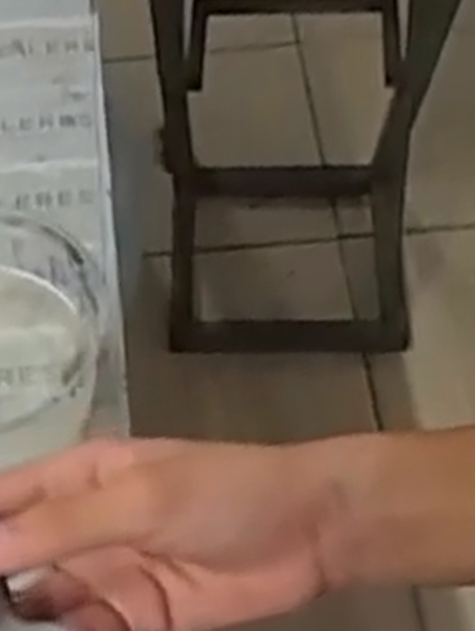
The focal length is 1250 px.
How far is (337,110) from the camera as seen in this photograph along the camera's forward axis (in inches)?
77.38

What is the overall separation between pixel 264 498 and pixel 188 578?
4.2cm

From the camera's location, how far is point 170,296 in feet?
5.324

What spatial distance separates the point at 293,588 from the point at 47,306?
7.37 inches

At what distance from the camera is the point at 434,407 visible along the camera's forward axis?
1.570m

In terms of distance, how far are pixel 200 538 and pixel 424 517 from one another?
0.086 m

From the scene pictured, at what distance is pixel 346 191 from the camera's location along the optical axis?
5.801 feet

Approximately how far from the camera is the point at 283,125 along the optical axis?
1956mm

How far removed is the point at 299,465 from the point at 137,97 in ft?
4.728

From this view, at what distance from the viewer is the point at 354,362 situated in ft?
5.211

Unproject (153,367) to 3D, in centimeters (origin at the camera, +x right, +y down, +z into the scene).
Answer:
(-10.6, 6.6, 156.5)

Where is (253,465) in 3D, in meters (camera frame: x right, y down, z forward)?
(0.005, 0.052, 0.433)

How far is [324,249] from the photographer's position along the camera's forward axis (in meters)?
1.689

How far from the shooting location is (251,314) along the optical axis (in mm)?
1602

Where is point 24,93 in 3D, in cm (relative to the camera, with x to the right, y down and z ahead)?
(-11.5, -11.9, 66.7)

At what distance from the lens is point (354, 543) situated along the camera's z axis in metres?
0.450
